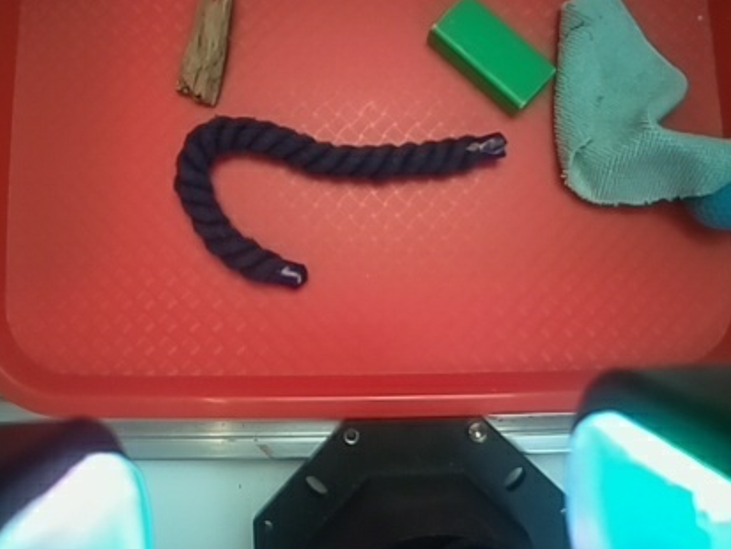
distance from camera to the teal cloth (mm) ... 280
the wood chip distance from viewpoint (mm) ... 277
